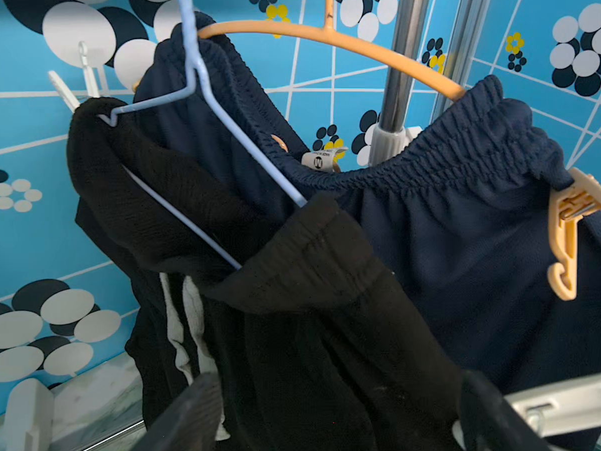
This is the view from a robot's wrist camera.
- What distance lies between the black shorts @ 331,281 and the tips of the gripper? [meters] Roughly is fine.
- 0.04 m
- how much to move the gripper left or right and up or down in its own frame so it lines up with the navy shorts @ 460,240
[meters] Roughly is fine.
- right: 0.07 m and down: 0.02 m
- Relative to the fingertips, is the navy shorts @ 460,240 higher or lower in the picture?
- higher
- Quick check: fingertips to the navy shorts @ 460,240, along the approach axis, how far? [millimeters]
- 104 mm
